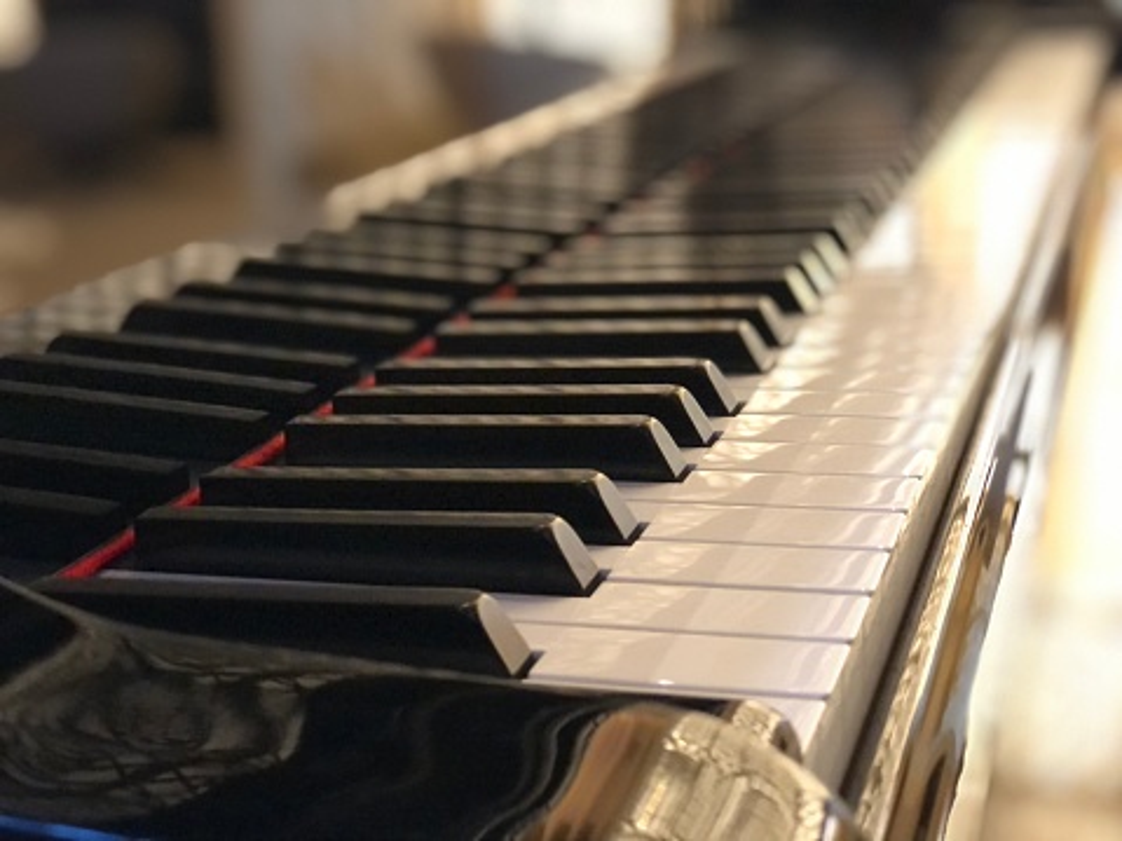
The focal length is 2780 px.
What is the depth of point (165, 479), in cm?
55.1
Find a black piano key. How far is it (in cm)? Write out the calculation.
Position in the image: (312, 617)
Endpoints: (36, 589), (528, 645)
Apparent size = √((528 - 36)² + (645 - 589)²) = 495 px
Physical size ≈ 8.4 cm
Depth = focal length · physical size / apparent size = 2780 · 8.4 / 495 = 47.2 cm
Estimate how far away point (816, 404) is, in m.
0.629
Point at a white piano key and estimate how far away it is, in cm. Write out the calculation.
Position in the image: (699, 610)
Endpoints: (497, 596), (863, 614)
Apparent size = √((863 - 497)² + (614 - 596)²) = 366 px
Physical size ≈ 6.4 cm
Depth = focal length · physical size / apparent size = 2780 · 6.4 / 366 = 48.6 cm
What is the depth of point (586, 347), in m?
0.675
